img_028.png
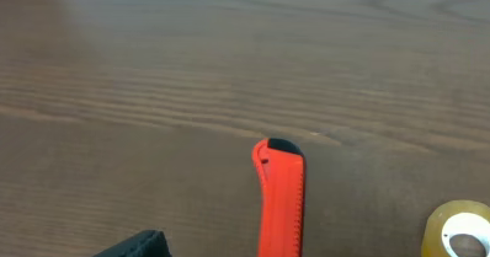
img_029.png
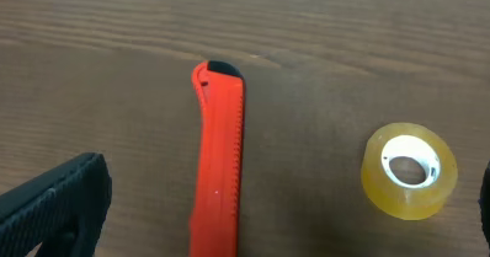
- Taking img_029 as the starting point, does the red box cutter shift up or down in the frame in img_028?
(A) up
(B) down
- (B)
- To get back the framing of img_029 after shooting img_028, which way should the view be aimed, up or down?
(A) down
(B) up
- (A)
